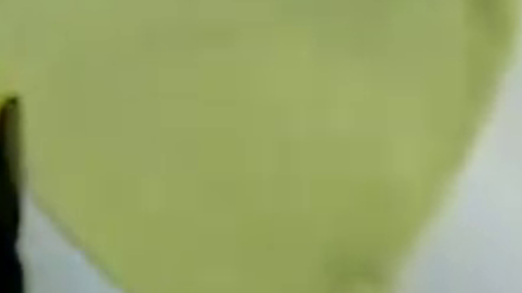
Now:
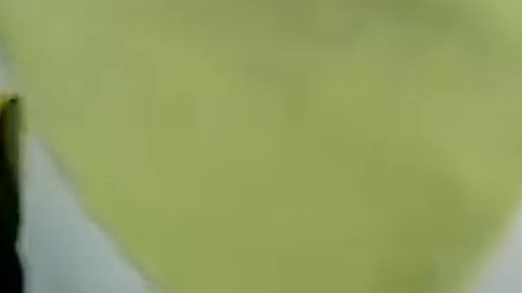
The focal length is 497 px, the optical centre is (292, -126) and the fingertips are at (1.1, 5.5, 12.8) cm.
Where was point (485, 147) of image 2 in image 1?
[411, 144]
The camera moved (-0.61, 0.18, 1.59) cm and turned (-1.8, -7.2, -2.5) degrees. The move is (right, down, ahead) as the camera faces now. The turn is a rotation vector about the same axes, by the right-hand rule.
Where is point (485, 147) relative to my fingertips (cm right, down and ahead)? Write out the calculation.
In image 1: (411, 144)
Lens distortion: too large to triangulate
Depth ≈ 14.9 cm
Right of the camera ≈ 6.9 cm
Down from the camera ≈ 9.8 cm
From the fingertips = (right, down, depth) - fingertips = (6.9, 9.8, 14.9) - (1.1, 5.5, 12.8) = (5.8, 4.3, 2.1) cm
Between the fingers? no
